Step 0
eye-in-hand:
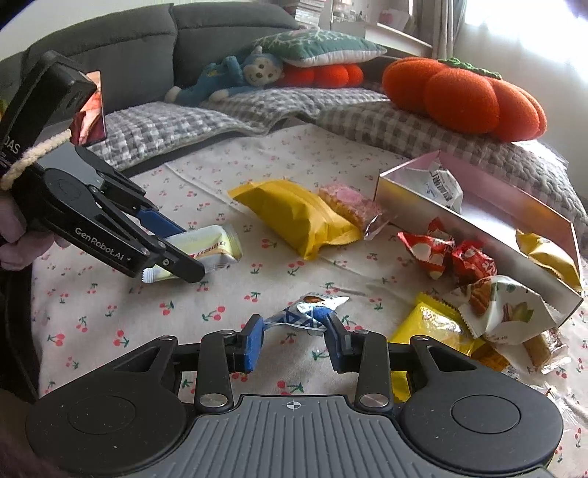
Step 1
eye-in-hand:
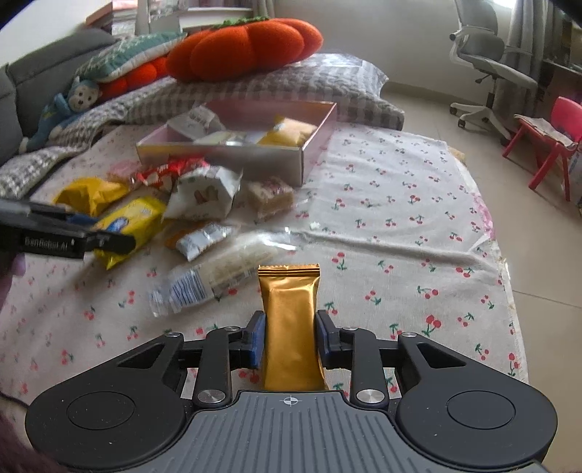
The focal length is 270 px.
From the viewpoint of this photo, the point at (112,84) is 61.1 cm away.
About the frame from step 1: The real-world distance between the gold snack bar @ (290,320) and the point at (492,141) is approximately 179.7 cm.
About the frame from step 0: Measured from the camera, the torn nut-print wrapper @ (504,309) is 14.5 cm away.
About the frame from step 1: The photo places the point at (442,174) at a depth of 31.5 cm.
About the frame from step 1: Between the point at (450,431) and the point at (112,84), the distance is 101.7 cm.
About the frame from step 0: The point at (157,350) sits 7.9 cm from the camera.
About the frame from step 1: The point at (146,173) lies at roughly 28.2 cm from the camera.
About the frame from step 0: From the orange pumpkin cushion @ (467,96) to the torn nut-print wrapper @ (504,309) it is 37.2 cm.
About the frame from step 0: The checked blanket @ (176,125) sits 42.9 cm from the camera.
